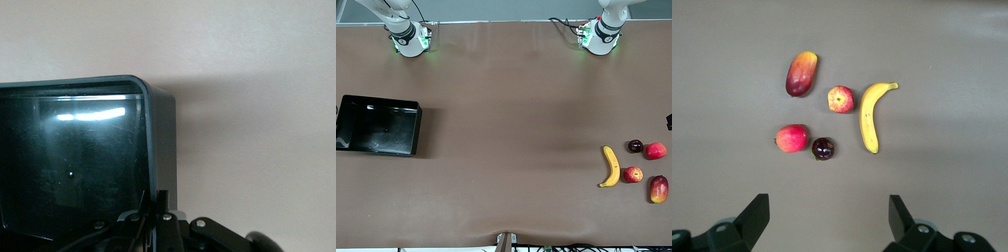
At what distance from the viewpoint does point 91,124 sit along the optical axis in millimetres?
245

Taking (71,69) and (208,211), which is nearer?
(71,69)

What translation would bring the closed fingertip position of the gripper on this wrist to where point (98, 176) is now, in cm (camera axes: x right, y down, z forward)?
(-7.9, 0.3, 9.2)

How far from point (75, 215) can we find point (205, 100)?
0.775ft

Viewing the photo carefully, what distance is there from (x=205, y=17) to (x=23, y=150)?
292mm

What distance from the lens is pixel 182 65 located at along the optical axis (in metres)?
0.281

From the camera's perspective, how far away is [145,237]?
118 millimetres

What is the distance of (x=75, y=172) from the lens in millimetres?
260

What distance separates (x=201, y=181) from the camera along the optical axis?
0.323 metres

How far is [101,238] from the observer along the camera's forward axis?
0.104 meters

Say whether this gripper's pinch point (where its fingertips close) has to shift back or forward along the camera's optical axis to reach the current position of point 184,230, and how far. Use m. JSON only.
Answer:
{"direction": "back", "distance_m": 0.053}

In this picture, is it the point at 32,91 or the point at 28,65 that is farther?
the point at 28,65

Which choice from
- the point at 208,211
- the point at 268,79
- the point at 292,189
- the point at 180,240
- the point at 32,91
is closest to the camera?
the point at 180,240

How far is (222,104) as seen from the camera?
0.938ft

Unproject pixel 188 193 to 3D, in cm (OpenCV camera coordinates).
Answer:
(3.1, 10.8, 33.1)

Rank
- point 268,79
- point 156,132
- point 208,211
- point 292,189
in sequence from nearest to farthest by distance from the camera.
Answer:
point 156,132 → point 268,79 → point 292,189 → point 208,211

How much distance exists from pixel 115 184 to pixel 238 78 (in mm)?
212

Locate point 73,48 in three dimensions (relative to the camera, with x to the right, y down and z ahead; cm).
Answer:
(-14.3, -11.7, 30.0)

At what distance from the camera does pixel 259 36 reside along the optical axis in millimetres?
256

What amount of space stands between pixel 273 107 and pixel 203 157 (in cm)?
12.1

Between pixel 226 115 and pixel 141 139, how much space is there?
0.129 m

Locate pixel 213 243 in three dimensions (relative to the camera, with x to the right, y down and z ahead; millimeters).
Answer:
(21, 56, 96)

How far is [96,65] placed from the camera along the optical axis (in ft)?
0.990

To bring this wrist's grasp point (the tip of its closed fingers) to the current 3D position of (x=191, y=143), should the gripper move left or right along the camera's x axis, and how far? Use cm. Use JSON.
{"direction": "right", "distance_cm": 4.5}

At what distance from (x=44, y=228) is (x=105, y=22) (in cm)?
29.8

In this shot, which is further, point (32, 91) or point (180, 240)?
point (32, 91)

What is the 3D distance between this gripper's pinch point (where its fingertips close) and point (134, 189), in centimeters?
9.2
